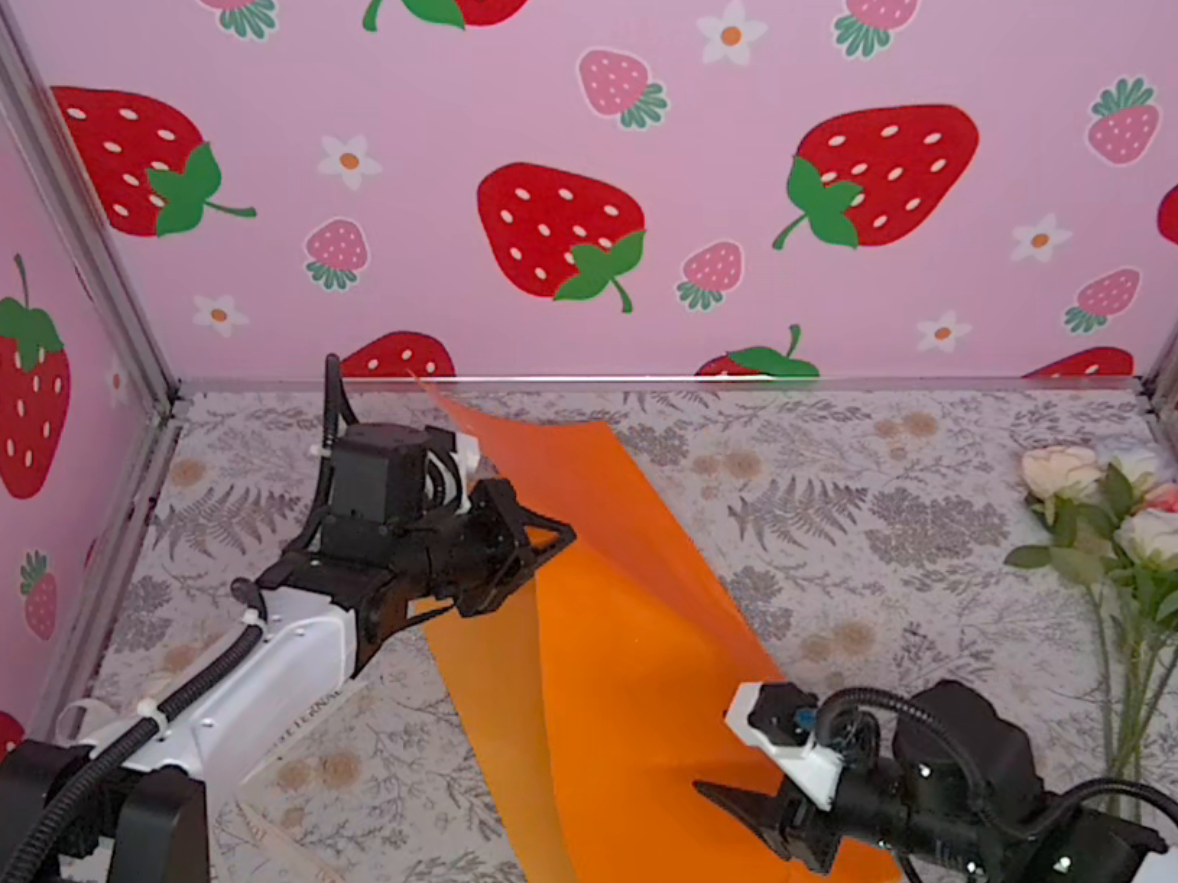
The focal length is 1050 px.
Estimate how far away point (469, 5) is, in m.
0.939
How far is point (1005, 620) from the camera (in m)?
1.045
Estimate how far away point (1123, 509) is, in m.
1.086
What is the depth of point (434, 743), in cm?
95.3
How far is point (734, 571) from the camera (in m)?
1.070
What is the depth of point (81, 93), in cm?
99.5
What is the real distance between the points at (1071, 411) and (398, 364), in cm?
79.2
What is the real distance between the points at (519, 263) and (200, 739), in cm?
76.2
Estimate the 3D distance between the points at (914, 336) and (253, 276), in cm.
75.2
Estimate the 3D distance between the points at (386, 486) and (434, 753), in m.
0.347
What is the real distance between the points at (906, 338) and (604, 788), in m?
0.645
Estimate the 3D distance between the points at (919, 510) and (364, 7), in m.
0.737
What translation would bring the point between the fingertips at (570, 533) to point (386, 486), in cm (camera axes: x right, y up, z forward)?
-11.6, 3.9, -17.1
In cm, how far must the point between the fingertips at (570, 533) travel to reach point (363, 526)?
21.6
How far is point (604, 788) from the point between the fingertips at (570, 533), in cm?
23.1
